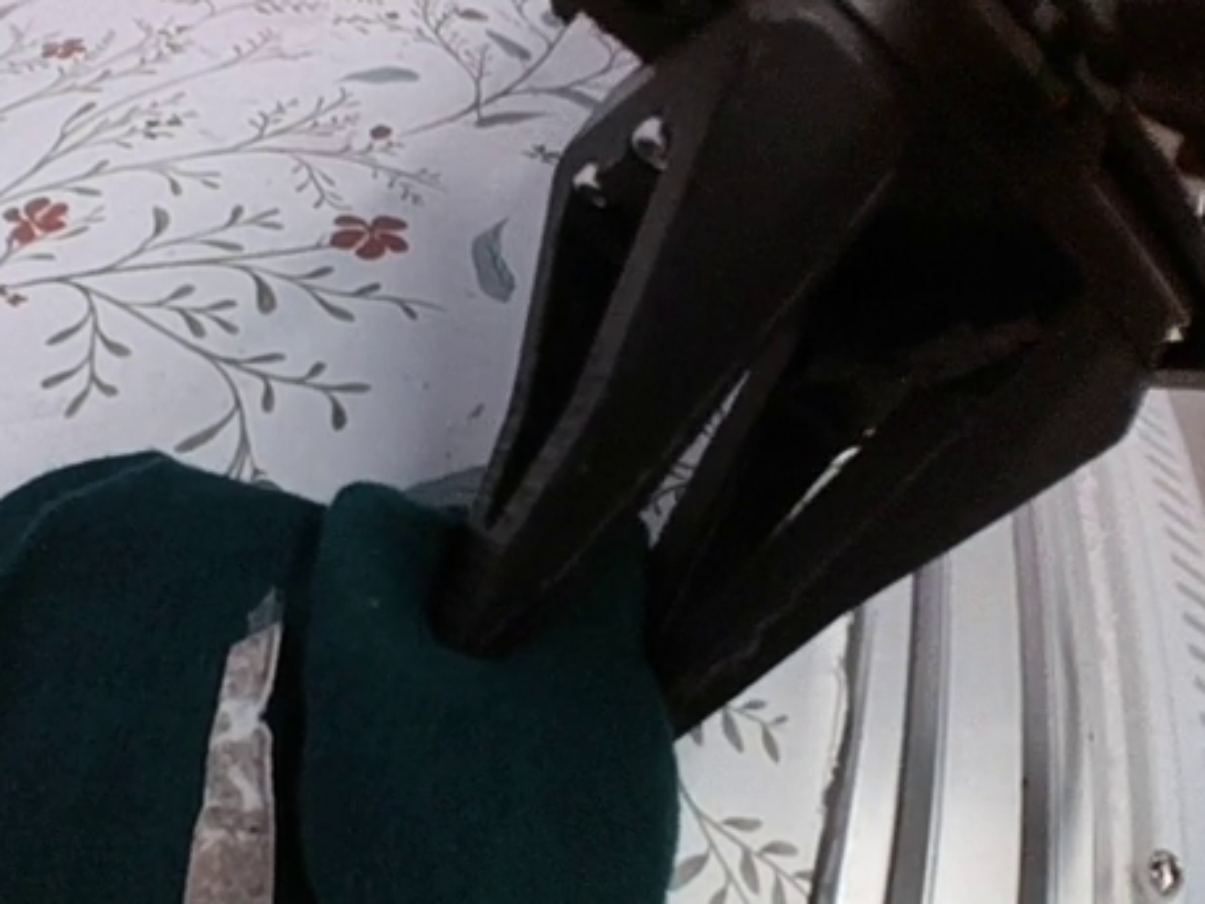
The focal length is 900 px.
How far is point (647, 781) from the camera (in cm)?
9.2
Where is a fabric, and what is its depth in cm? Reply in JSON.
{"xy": [489, 805], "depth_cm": 8.3}
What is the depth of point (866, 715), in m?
0.147
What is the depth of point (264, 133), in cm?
20.3
